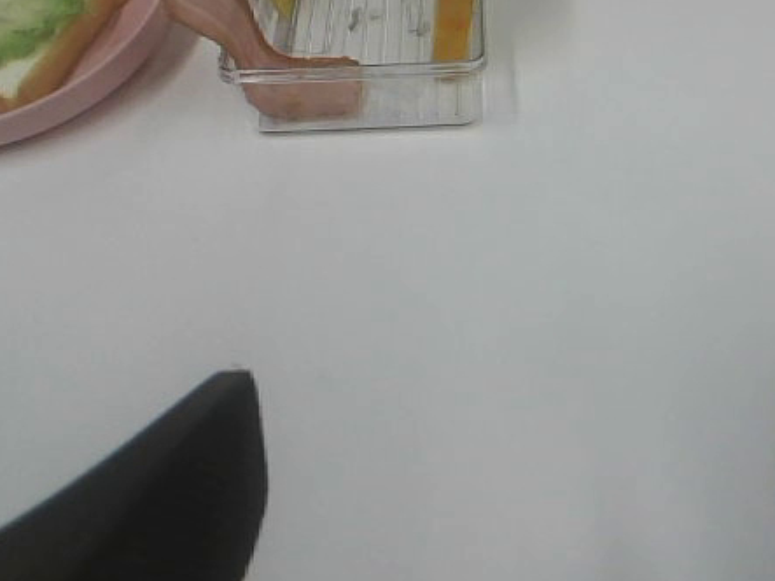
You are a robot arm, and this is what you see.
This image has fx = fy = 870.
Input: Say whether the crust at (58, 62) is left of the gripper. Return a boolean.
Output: true
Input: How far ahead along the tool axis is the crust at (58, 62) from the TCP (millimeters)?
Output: 374
